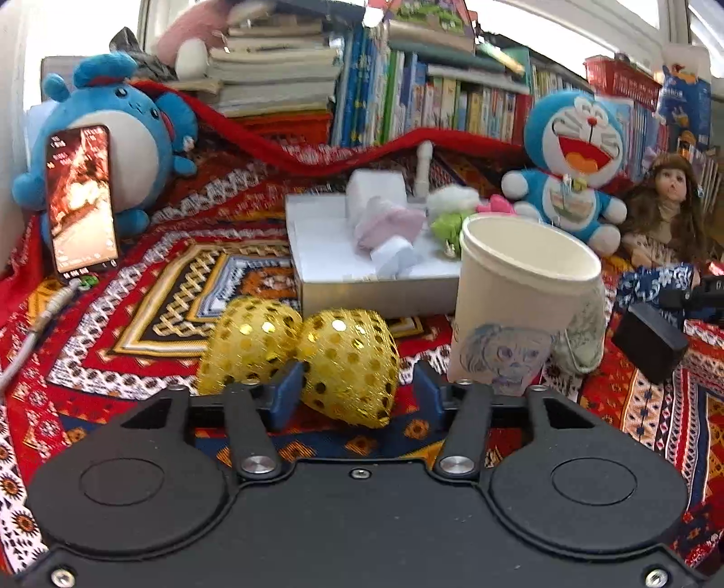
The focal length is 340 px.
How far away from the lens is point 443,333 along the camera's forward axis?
0.788ft

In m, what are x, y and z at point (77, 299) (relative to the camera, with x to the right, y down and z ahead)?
(-0.255, 0.012, 0.225)

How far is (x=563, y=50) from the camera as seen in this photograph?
596 millimetres

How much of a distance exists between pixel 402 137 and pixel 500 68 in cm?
24.7

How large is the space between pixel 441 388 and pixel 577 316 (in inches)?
6.48

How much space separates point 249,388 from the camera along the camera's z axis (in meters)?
0.094

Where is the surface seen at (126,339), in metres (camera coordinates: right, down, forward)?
(-0.168, 0.038, 0.199)

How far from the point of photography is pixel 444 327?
0.246 metres

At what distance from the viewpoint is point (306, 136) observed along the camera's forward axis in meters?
0.458

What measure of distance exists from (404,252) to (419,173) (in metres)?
0.281

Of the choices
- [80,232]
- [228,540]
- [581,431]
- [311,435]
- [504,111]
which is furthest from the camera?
[504,111]

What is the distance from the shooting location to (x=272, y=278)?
287 mm

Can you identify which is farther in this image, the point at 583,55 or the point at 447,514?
the point at 583,55

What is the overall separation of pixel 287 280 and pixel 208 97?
1.050ft

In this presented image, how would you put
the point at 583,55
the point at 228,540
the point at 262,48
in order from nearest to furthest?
the point at 228,540 → the point at 262,48 → the point at 583,55

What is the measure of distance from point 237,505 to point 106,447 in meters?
0.036

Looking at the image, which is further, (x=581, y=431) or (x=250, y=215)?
(x=250, y=215)

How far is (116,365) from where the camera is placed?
17.7 centimetres

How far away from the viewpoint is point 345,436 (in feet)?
0.517

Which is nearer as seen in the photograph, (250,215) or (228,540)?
(228,540)

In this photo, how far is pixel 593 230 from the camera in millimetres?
428

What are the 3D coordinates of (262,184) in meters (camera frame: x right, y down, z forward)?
(-0.147, -0.154, 0.482)

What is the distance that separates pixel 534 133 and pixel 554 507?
0.494 m
